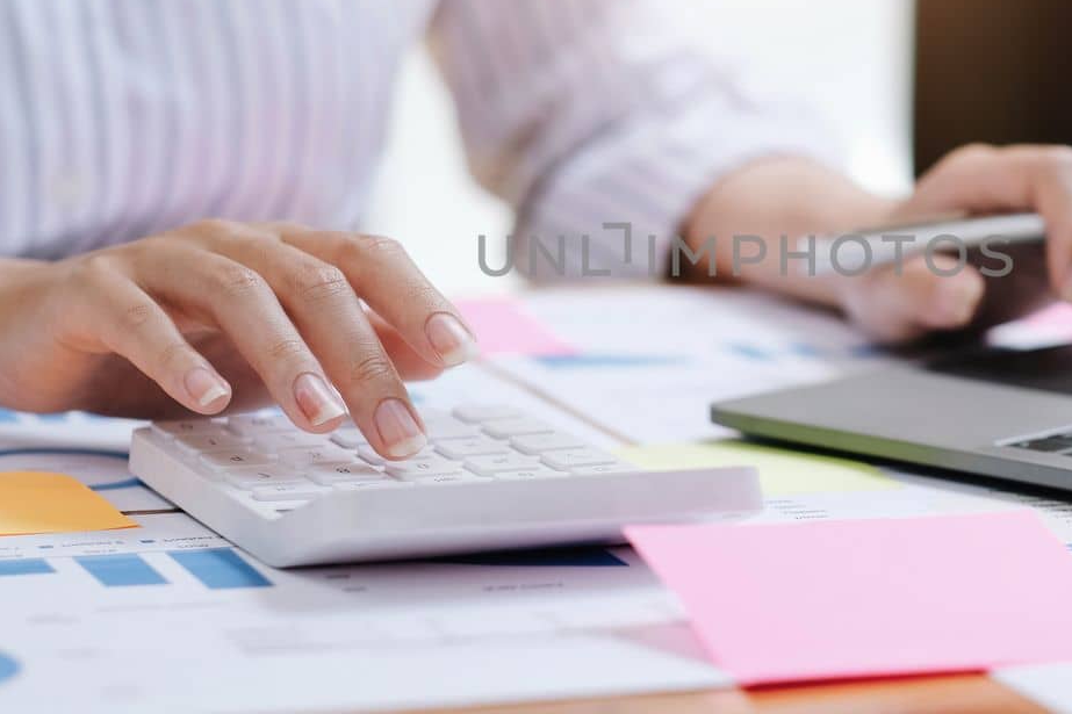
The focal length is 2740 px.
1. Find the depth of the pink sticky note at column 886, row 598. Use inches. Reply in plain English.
Somewhere near 23.0 in.
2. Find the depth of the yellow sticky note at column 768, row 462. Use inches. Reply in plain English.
Somewhere near 28.4 in.
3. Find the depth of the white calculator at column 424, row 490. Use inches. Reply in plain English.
Somewhere near 23.7 in.
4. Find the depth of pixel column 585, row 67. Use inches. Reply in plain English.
Somewhere near 44.7 in.
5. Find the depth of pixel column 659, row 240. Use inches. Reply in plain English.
Somewhere near 42.3 in.
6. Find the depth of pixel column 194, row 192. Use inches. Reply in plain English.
Somewhere near 41.1 in.
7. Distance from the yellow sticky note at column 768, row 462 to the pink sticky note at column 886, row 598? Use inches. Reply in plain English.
Looks like 5.6 in.
